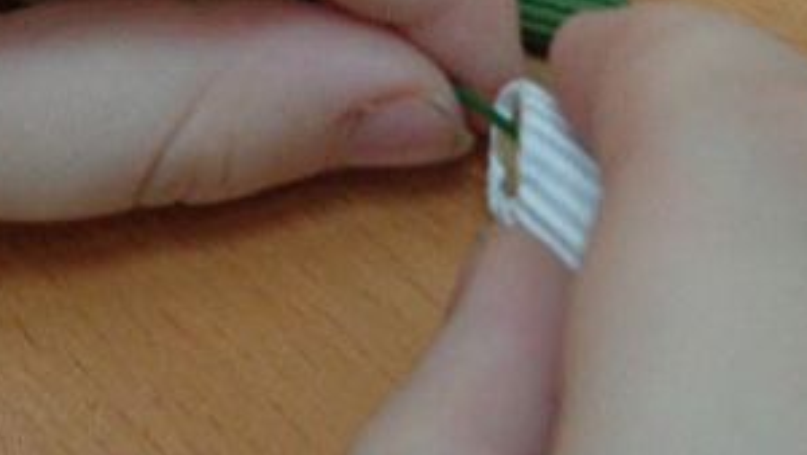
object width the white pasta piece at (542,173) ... 0.8 cm
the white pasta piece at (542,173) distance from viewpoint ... 21.0 cm
